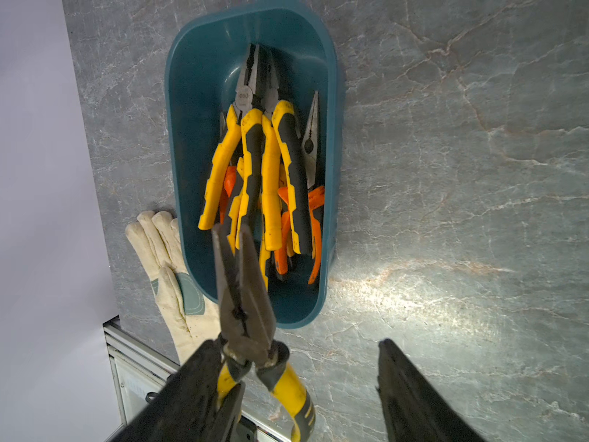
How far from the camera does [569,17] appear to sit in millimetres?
151

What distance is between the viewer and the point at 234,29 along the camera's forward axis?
7.87 inches

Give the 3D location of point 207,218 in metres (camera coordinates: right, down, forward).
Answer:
(-0.090, -0.003, 0.258)

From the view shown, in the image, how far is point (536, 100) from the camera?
0.167 m

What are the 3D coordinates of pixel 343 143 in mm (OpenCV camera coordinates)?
(46, -68, 231)

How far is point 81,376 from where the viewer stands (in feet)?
1.797

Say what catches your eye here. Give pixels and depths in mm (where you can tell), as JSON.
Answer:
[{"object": "long-nose pliers", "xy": [242, 306]}, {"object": "dark teal storage box", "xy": [193, 76], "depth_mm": 235}]

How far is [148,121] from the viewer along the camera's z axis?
1.119 ft

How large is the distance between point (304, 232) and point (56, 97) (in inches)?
19.01

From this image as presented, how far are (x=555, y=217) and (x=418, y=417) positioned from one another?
7.78 inches

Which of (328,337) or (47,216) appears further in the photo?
(47,216)

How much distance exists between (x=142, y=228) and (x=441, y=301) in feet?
1.352

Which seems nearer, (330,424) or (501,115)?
(501,115)

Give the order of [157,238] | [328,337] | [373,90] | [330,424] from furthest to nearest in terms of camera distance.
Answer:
1. [157,238]
2. [330,424]
3. [328,337]
4. [373,90]

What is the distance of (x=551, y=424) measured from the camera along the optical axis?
0.699 feet

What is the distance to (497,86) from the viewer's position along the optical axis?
17.4cm

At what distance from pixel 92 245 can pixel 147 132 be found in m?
0.295

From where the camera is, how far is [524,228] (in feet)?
0.616
